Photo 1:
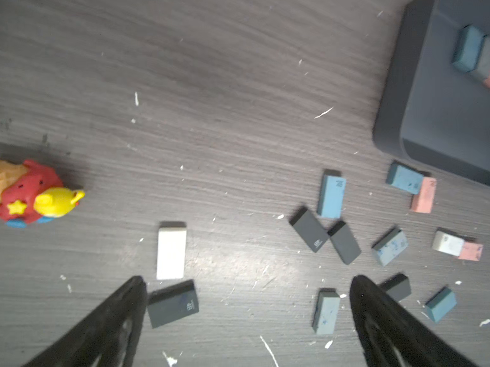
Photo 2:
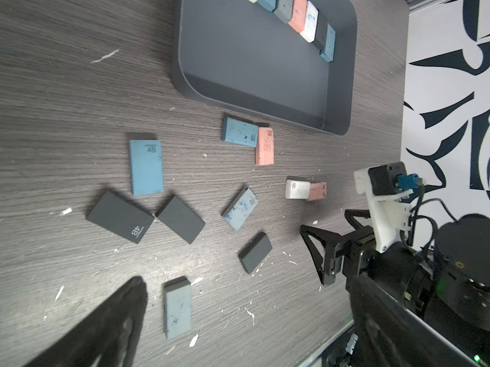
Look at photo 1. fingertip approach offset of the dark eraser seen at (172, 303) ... 0.06 meters.
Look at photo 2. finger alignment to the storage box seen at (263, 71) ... 0.02 meters to the right / 0.07 meters up.
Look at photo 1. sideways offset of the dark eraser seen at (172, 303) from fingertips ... 0.07 meters to the left.
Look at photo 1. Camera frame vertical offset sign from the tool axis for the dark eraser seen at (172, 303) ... Down.
